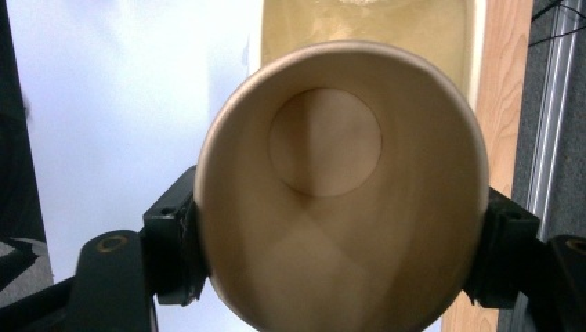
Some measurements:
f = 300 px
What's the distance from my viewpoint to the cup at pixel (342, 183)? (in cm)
16.0 centimetres
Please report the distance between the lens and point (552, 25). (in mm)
1054 millimetres
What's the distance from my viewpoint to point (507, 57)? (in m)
0.374 metres
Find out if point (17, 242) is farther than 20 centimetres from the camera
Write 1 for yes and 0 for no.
1
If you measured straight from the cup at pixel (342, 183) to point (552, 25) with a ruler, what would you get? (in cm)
135.7 centimetres
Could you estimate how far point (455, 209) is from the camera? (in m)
0.081 metres
